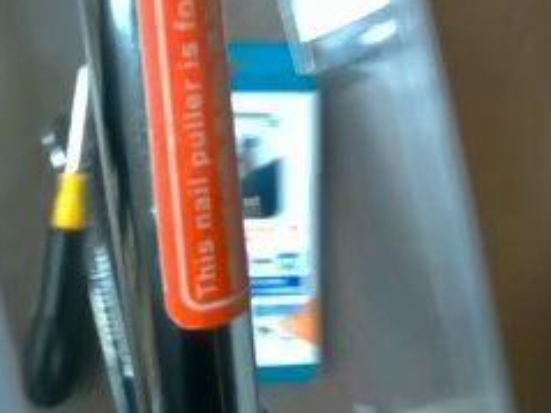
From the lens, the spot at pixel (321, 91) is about 13.8 in away.
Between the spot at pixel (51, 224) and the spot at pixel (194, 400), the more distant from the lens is the spot at pixel (51, 224).
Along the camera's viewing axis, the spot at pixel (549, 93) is 14.9 in out.
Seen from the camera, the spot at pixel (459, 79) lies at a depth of 14.5 in.
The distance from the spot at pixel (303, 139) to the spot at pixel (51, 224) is 4.5 in.
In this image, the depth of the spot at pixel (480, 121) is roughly 14.6 in.
